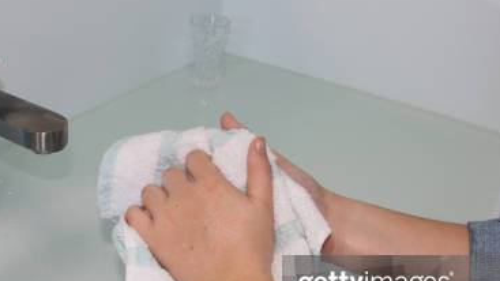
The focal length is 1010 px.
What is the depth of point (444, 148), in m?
1.350
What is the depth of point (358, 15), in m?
1.419
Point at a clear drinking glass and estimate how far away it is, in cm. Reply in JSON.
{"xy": [209, 48], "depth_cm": 150.4}
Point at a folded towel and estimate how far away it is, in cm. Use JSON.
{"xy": [141, 265], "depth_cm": 95.3}
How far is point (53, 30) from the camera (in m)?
1.242
